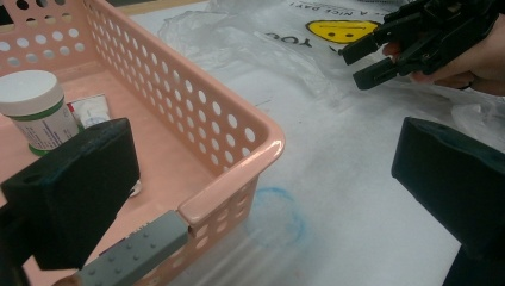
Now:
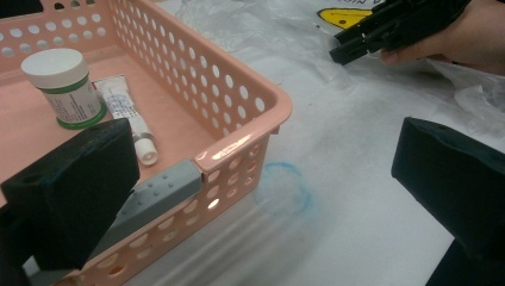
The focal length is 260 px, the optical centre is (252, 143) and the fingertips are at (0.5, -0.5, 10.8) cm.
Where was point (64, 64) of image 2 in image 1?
[36, 90]
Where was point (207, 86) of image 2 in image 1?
[193, 111]
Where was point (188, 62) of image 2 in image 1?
[173, 85]
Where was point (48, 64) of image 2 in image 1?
[17, 90]
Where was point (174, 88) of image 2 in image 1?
[158, 109]
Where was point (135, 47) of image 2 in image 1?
[116, 64]
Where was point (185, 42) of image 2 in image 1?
[168, 64]
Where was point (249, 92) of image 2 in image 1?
[238, 121]
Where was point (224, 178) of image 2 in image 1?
[213, 217]
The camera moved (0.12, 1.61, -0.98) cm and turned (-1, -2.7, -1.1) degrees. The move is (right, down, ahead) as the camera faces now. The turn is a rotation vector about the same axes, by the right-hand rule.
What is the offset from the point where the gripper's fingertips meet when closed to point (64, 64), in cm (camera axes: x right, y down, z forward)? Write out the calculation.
Same point in image 1: (36, 90)
Lens distortion: small
Without the rotation = (36, 90) rotated by (1, 2.7, 1.1) degrees = (56, 83)
Disparity in y = 83 - 64 = 19 px
Pixels from centre = 83 - 143 = -60 px
Depth = (focal length × move down - pixels from centre × move ahead) / disparity = (260 × 1.61 - (-60) × (-0.98)) / 19 = (418.6 - 58.8) / 19 = 359.8 / 19 = 18.9 cm
Right of the camera ≈ -13.9 cm
Down from the camera ≈ -5.8 cm
Offset = (right, down, depth) - fingertips = (-13.9, -5.8, 18.9) - (0.5, -0.5, 10.8) = (-14.4, -5.3, 8.1) cm
Between the fingers? no
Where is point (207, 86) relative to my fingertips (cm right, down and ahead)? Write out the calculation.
Same point in image 1: (193, 111)
Lens distortion: small
Without the rotation = (193, 111) rotated by (1, 2.7, 1.1) degrees = (206, 106)
Disparity in y = 106 - 86 = 20 px
Pixels from centre = 106 - 143 = -37 px
Depth = (focal length × move down - pixels from centre × move ahead) / disparity = (260 × 1.61 - (-37) × (-0.98)) / 20 = (418.6 - 36.26) / 20 = 382.34 / 20 = 19.1 cm
Right of the camera = (x - centre x) × depth / focal length = (207 - 252) × 19.1 / 260 = -3.3 cm
Down from the camera = (y - centre y) × depth / focal length = (86 - 143) × 19.1 / 260 = -4.2 cm
Offset = (right, down, depth) - fingertips = (-3.3, -4.2, 19.1) - (0.5, -0.5, 10.8) = (-3.8, -3.7, 8.3) cm
Between the fingers? no
